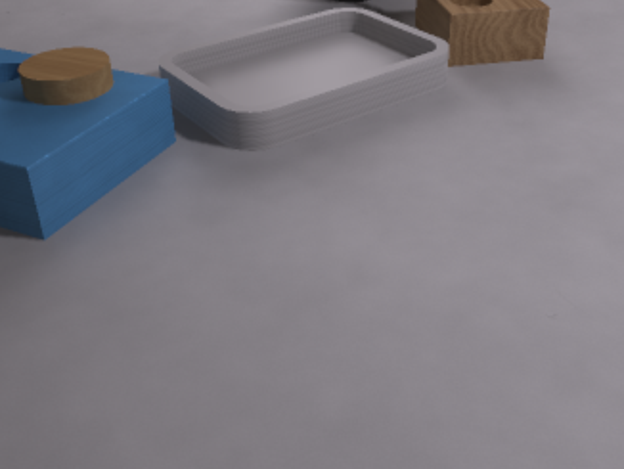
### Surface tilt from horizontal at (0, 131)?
0°

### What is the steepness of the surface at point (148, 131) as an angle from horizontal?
90°

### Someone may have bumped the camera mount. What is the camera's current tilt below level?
35°

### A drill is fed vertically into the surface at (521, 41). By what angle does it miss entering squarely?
90°

